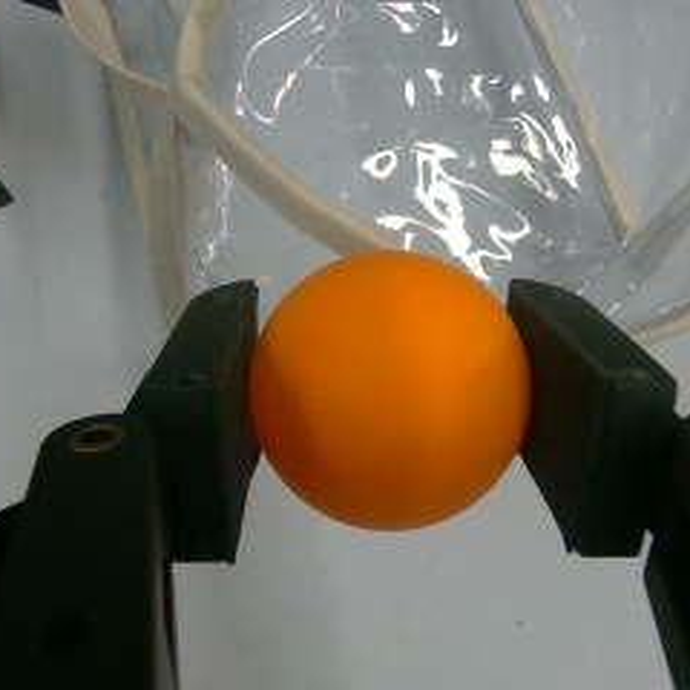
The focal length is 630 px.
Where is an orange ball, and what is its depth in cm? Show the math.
Position in the image: (386, 366)
Opposite edges: (251, 391), (527, 391)
Span in the image = 527 - 251 = 276 px
True span ≈ 4.1 cm
Depth = focal length × true span / span in the image = 630 × 4.1 / 276 = 9.4 cm
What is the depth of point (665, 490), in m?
0.08
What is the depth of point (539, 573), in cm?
30.1
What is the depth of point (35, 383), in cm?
32.2
